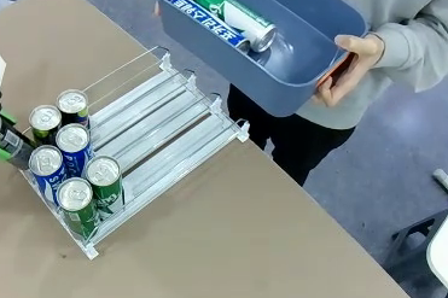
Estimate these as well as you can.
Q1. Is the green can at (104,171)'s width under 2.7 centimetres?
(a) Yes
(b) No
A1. b

